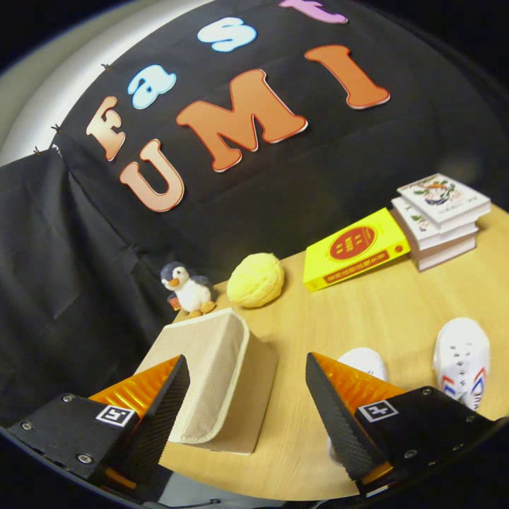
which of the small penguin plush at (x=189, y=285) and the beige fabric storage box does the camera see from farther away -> the small penguin plush
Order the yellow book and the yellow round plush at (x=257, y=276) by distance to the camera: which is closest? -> the yellow book
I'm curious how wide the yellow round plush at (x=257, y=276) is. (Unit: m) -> 0.137 metres
